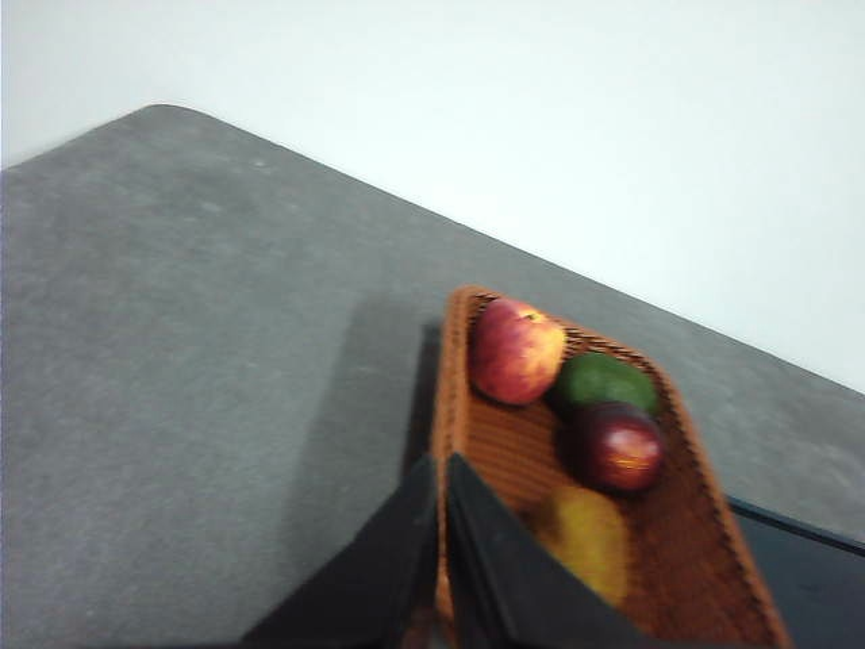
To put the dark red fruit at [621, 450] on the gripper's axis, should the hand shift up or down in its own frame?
down

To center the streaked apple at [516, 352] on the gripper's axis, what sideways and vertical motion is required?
right 0.050 m and down 0.095 m

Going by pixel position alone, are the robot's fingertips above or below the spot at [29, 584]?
above

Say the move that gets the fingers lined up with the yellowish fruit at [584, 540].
right 0.070 m and down 0.138 m

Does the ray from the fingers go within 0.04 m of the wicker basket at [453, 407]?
no

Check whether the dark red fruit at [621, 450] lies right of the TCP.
yes

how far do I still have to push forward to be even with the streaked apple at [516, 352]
around 0.285 m

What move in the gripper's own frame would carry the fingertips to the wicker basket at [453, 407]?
right 0.005 m, down 0.096 m and forward 0.207 m

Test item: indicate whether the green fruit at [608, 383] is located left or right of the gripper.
right

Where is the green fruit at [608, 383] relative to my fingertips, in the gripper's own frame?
right 0.121 m, down 0.128 m and forward 0.304 m

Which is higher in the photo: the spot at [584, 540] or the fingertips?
the fingertips

